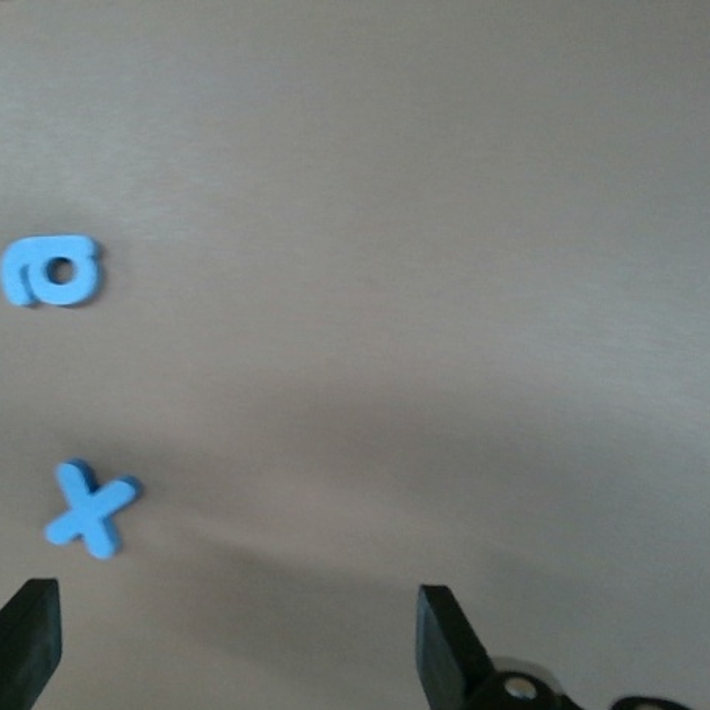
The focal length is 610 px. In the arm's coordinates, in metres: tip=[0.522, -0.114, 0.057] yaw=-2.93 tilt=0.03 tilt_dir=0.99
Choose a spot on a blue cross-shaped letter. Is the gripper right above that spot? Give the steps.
Blue cross-shaped letter: at (93, 505)
Where the gripper would land: (254, 529)
Error right in the image ≈ -0.058 m
Error up in the image ≈ 0.012 m
Image right, in the arm's axes = (cos(yaw), sin(yaw)) = (cos(-2.93), sin(-2.93)) = (-0.978, -0.210)
Image up, in the arm's axes = (-sin(yaw), cos(yaw)) = (0.210, -0.978)
Move = error right · image right + error up · image up = -0.058 · (-0.978, -0.210) + 0.012 · (0.210, -0.978) = (0.059, 0.000) m
New position = tip + move = (0.522, -0.114) + (0.059, 0.000) = (0.581, -0.114) m
Distance to move = √(0.059² + 0.000²) = 0.059 m
Lined up (within 0.02 m)? 0.059 ≥ 0.02, so no
